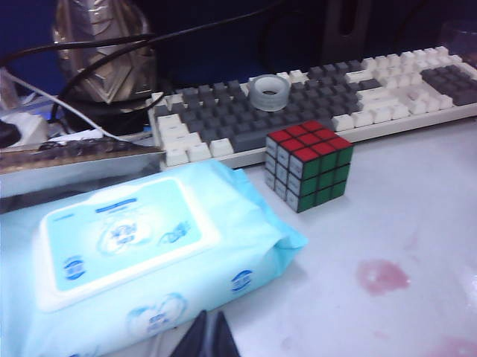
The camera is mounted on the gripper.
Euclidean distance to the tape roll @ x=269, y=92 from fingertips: 35.2 cm
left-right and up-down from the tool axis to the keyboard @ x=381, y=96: 17.4 cm right, 3.3 cm down
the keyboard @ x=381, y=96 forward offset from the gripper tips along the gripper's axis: 35.1 cm
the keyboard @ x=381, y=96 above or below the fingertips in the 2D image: above
